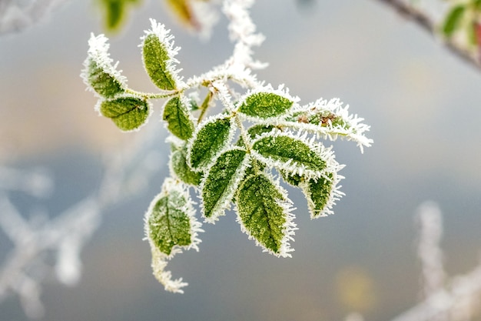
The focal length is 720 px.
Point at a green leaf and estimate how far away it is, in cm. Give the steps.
Position in the image: (265, 214)
Opposite edges: (249, 176), (283, 255)
Size in the image = √((283 - 249)² + (255 - 176)²) = 86 px
Actual size ≈ 2.8 cm
Depth = focal length · actual size / size in the image = 720 · 2.8 / 86 = 23.4 cm
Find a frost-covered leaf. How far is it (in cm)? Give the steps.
Position in the image: (170, 230)
Opposite edges: (167, 289), (174, 179)
Size in the image = √((174 - 167)² + (289 - 179)²) = 110 px
Actual size ≈ 3.9 cm
Depth = focal length · actual size / size in the image = 720 · 3.9 / 110 = 25.5 cm
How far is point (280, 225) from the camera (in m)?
0.230
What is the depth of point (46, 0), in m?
0.334
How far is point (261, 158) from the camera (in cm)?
23.3
